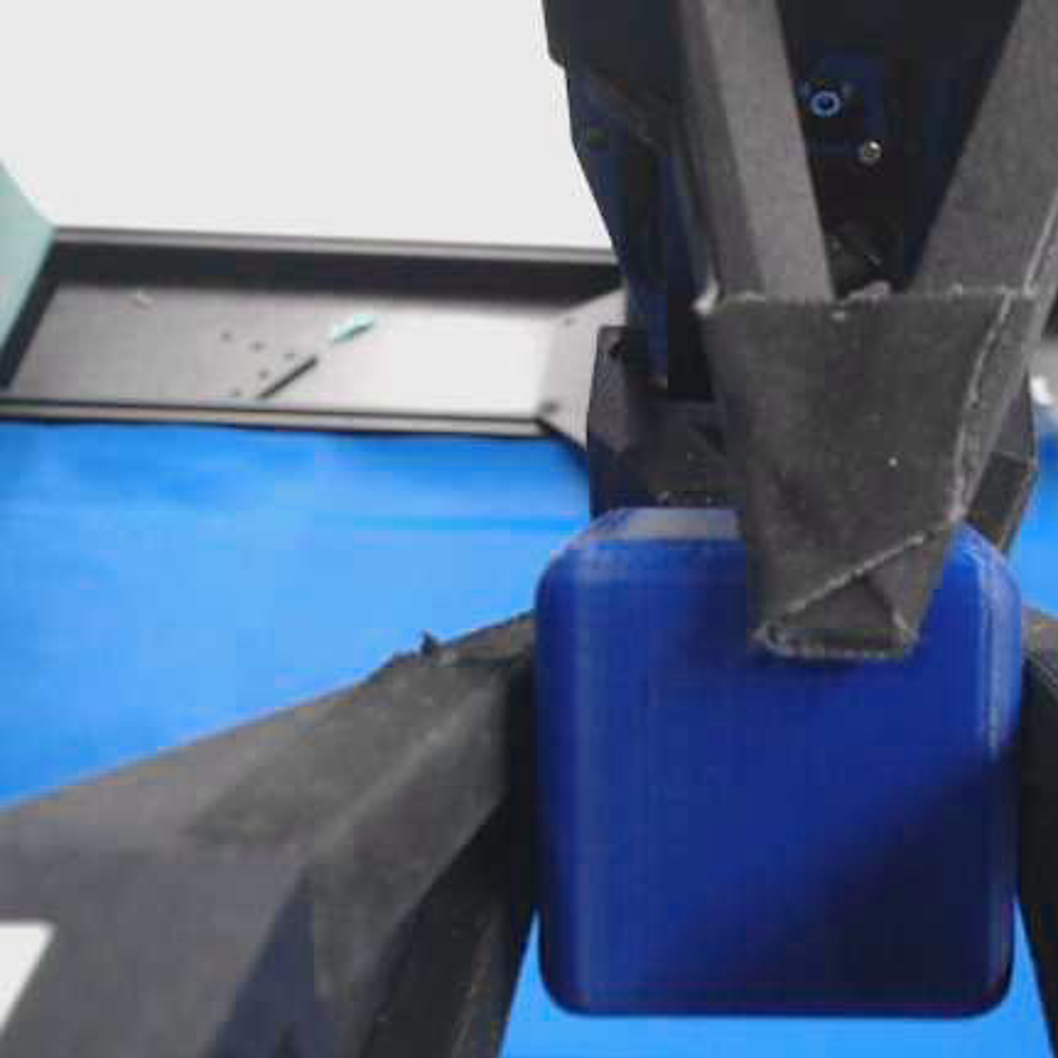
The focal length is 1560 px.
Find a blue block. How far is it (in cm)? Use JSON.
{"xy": [776, 835], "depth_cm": 14.2}
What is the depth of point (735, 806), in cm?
14.2
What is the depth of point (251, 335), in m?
0.806
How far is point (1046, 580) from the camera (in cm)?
66.5
